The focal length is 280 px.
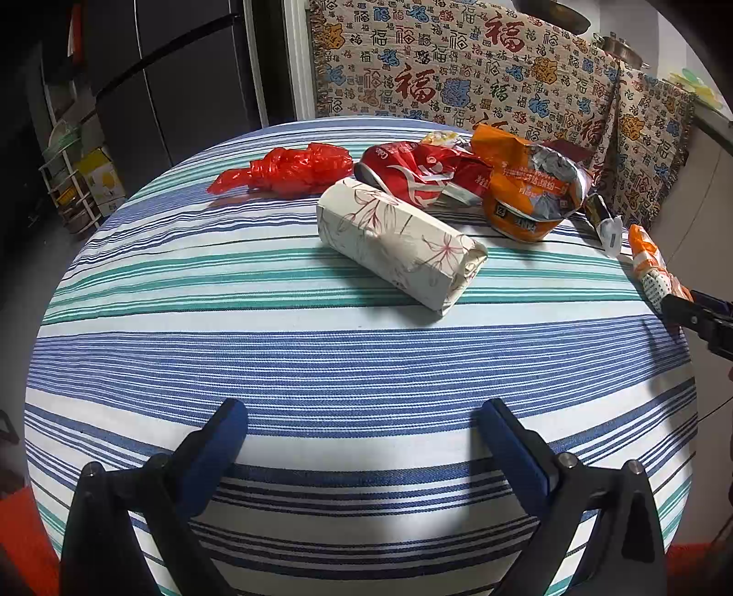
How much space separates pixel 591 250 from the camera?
7.25 inches

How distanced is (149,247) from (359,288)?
18.9 cm

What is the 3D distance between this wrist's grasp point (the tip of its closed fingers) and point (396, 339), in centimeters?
2.9

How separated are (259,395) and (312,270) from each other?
7.9cm

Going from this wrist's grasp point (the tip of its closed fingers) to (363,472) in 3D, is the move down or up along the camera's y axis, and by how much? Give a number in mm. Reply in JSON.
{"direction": "down", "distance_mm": 29}

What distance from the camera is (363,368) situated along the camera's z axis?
0.13m

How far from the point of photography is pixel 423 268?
0.11 meters

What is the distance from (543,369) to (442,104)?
83.5 centimetres

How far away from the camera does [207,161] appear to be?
28.8cm

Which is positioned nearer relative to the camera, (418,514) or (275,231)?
(418,514)

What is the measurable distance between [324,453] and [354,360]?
0.148 feet

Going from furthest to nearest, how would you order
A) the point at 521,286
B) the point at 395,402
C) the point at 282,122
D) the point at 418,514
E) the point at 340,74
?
the point at 282,122 → the point at 340,74 → the point at 521,286 → the point at 395,402 → the point at 418,514

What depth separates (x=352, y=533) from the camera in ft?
0.28

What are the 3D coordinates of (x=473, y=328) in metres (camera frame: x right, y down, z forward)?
(0.058, 0.008, 0.138)

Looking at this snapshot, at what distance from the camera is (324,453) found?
104 millimetres

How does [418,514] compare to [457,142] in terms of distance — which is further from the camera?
[457,142]

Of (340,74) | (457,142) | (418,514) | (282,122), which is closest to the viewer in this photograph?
(418,514)

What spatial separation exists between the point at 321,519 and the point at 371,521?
1.9 cm

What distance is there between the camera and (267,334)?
13.7 centimetres

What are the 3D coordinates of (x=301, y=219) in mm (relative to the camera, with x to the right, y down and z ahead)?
(-44, -69, 194)

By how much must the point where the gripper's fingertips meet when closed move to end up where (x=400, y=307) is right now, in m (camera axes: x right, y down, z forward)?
(0.021, -0.038, 0.016)

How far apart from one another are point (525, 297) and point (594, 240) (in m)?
0.15

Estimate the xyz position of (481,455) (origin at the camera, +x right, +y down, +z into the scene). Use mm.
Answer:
(51, 61, 101)

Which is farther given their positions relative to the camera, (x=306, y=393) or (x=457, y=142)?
(x=457, y=142)

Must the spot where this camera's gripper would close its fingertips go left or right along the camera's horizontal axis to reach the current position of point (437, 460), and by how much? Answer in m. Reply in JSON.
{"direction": "right", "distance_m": 0.031}

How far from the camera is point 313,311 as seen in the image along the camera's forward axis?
0.476ft

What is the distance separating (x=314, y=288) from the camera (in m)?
0.15
